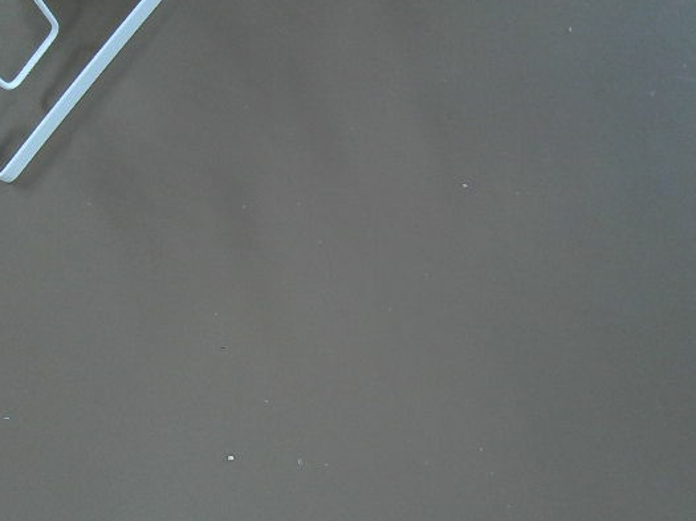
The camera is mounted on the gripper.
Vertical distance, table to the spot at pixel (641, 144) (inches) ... 0
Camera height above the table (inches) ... 14
